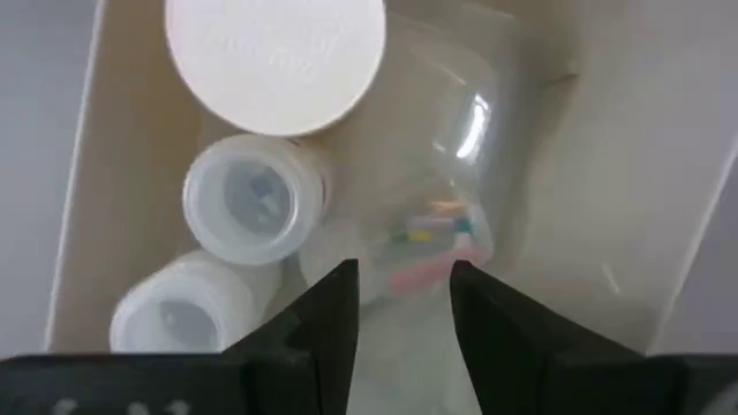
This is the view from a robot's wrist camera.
A graduated filter darkens the photo progressively toward its top edge. Which of the bottle at (421, 219) or the larger white cap at (275, 58) gets darkened more?
the larger white cap
If the image is given a quarter turn counterclockwise, would the larger white cap at (275, 58) end up above or below the bottle at (421, 219)?
below
To tow the larger white cap at (275, 58) over to the bottle at (421, 219), which way should the robot drag it, left or right?
right
Which statement about distance from the camera is true: the larger white cap at (275, 58) is nearer or the bottle at (421, 219) is nearer?
the larger white cap is nearer
